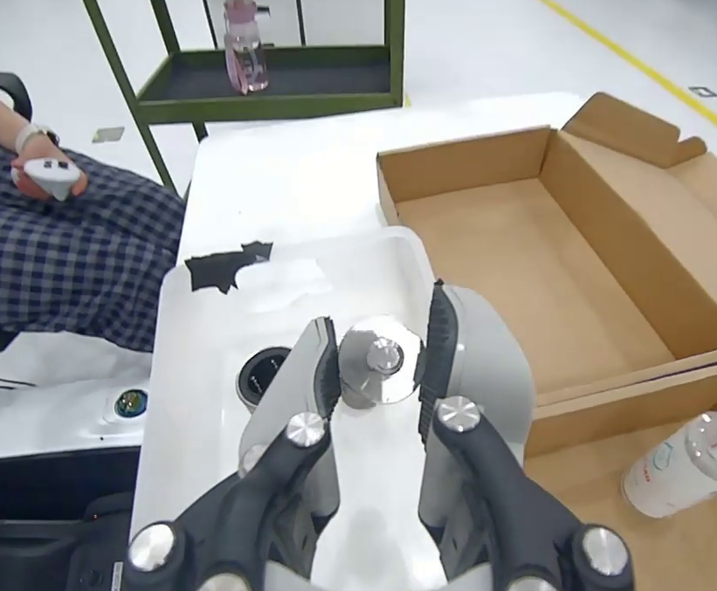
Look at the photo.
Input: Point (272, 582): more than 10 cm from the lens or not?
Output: no
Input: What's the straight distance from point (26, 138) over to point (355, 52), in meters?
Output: They're about 0.868 m apart.
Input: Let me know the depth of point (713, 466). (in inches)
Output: About 7.4 in from the camera.
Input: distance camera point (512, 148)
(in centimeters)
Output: Close to 47.3 cm.
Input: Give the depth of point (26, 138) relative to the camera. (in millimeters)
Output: Roughly 671 mm from the viewpoint.
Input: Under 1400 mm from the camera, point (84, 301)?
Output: yes
